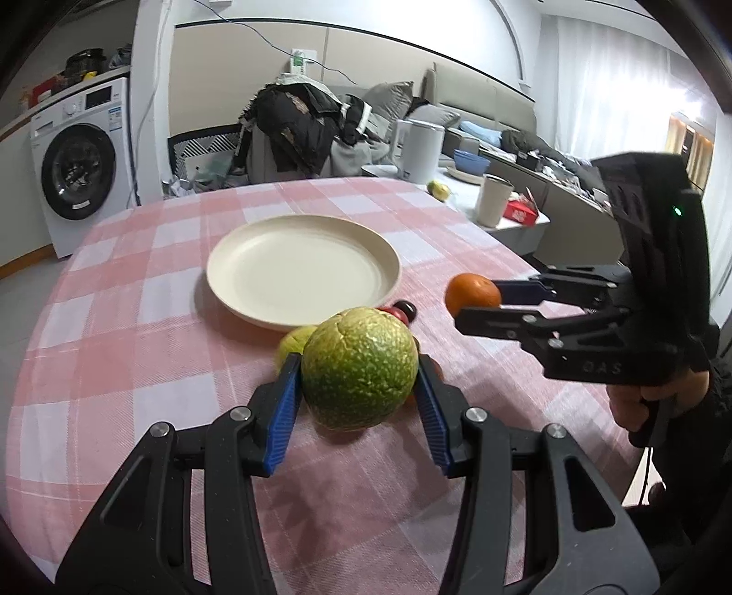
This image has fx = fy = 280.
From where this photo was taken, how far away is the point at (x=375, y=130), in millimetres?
1546 millimetres
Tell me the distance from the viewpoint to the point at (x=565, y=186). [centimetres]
113.2 centimetres
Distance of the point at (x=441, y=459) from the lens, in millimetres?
69 millimetres
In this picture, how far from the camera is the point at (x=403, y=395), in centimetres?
10.4 centimetres
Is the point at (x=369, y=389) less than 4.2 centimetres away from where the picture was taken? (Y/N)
N
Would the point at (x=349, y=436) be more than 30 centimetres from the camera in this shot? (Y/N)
N
